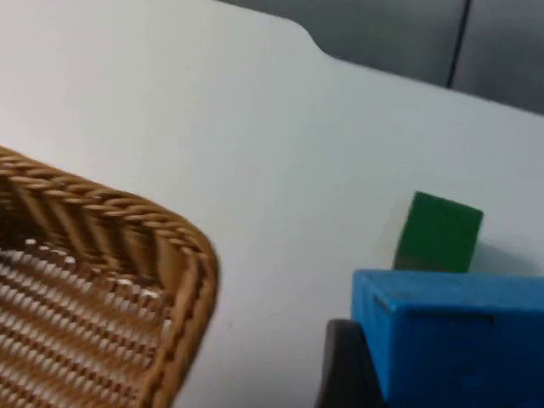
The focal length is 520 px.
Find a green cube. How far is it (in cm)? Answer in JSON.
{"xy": [438, 232], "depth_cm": 36.3}
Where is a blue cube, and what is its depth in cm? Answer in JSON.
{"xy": [455, 336], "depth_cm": 10.1}
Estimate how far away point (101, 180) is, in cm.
47.5
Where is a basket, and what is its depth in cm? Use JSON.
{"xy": [111, 281], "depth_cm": 41.0}
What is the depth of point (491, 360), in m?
0.100
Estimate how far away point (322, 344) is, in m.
0.392
